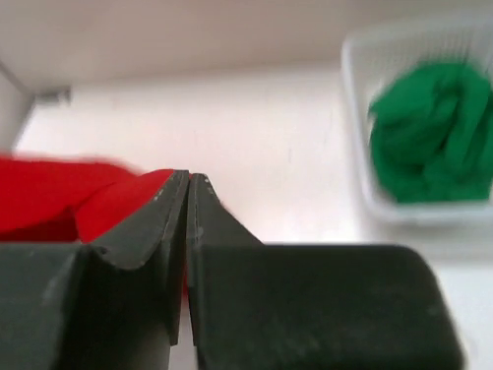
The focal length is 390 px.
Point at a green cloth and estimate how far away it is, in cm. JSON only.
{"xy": [446, 131], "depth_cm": 48.6}
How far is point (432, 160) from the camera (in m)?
0.514
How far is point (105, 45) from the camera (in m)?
0.842
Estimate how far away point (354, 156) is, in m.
0.679
